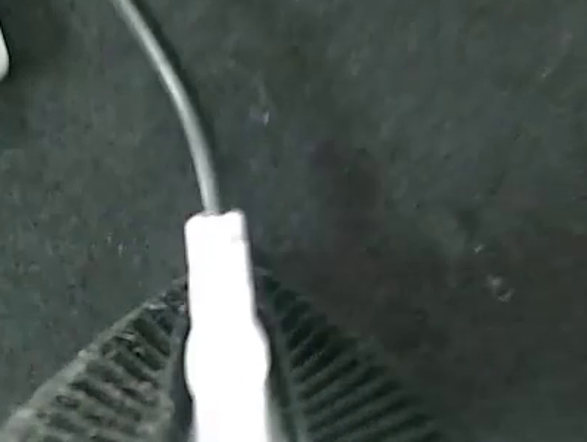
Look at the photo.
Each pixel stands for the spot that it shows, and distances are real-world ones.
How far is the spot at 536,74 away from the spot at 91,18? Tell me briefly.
The distance is about 80 millimetres.
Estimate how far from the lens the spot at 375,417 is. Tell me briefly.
It's about 95 millimetres away.
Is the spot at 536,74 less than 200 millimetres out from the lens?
Yep
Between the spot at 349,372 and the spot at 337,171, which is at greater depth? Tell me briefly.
The spot at 337,171 is farther.
